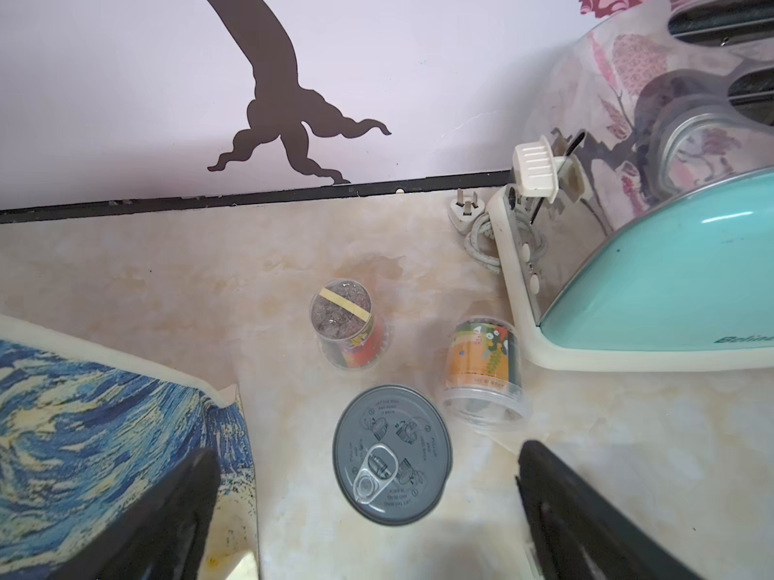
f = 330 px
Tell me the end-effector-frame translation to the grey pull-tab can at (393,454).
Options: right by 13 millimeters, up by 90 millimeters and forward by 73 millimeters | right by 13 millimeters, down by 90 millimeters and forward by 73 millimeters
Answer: right by 13 millimeters, down by 90 millimeters and forward by 73 millimeters
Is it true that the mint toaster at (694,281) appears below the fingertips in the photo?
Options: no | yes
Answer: no
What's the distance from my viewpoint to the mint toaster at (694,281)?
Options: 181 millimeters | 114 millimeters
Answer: 181 millimeters
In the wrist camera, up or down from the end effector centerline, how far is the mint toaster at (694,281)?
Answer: Up by 7 millimeters
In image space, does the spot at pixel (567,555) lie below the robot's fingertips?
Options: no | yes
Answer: yes
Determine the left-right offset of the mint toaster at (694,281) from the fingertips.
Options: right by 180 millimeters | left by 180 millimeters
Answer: right by 180 millimeters
